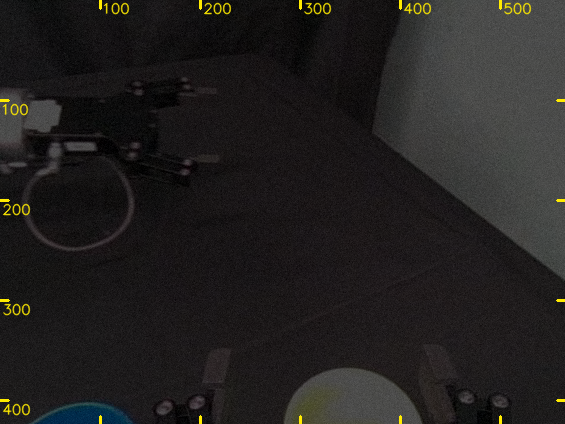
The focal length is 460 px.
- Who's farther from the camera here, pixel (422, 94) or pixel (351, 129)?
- pixel (422, 94)
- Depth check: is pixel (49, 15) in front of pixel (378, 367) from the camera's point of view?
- no
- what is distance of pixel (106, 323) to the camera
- 0.368 m
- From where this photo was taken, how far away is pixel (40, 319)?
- 0.370 m
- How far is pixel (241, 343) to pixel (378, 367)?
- 0.106 m
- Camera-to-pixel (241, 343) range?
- 0.356 m
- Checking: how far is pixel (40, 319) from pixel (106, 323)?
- 0.053 m
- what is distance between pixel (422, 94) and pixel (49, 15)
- 0.656 m
